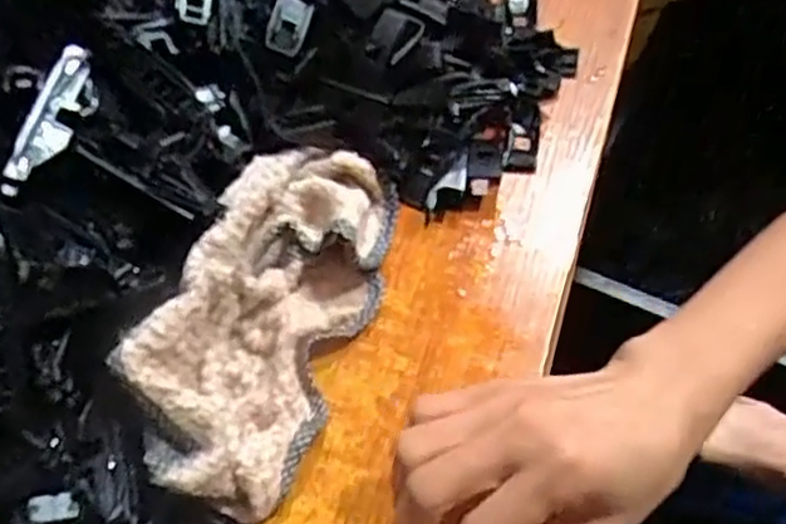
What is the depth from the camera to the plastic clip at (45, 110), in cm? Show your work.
Edge pixels: (89, 54), (4, 192)
Actual size across the line of sight ≈ 7.0 cm
Apparent size = √((89 - 4)² + (192 - 54)²) = 162 px
Focal length ≈ 810 px
Depth = focal length × actual size / apparent size = 810 × 7.0 / 162 = 35.0 cm
